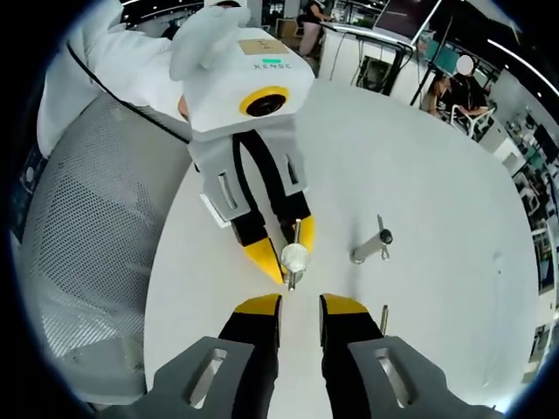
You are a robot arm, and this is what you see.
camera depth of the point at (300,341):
14 cm.
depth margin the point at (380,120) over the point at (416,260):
13 cm.
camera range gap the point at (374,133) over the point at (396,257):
10 cm.
